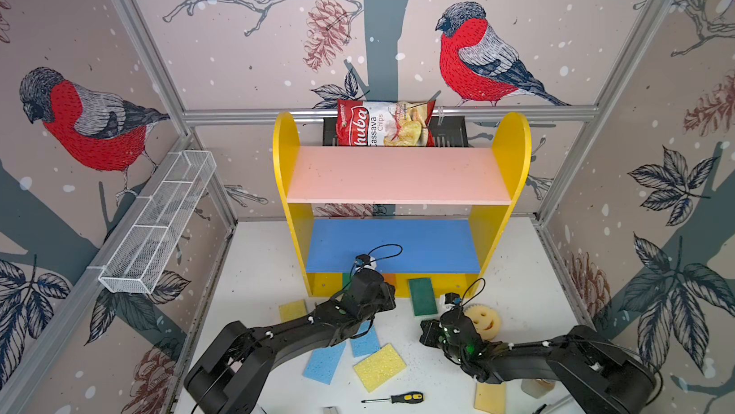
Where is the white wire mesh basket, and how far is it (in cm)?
(135, 263), 71.3 cm
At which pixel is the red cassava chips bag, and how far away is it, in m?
(359, 124), 0.884 m
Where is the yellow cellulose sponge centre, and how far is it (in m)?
(378, 367), 0.861 m
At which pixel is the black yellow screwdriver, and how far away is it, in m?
(409, 395), 0.810 m
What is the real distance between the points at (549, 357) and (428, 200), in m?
0.370
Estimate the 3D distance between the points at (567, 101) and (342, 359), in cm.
97.2
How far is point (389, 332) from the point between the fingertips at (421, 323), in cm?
9.6
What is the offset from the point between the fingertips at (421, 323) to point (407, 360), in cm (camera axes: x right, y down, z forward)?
-4.4, 9.3, -4.1
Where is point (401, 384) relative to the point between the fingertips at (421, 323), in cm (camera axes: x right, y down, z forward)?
-6.6, 14.1, -7.7
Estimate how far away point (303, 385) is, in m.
0.857
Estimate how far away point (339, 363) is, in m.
0.885
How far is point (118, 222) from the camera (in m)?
0.723
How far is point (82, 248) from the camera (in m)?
0.663
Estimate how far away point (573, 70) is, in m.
0.877
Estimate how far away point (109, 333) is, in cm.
69.9
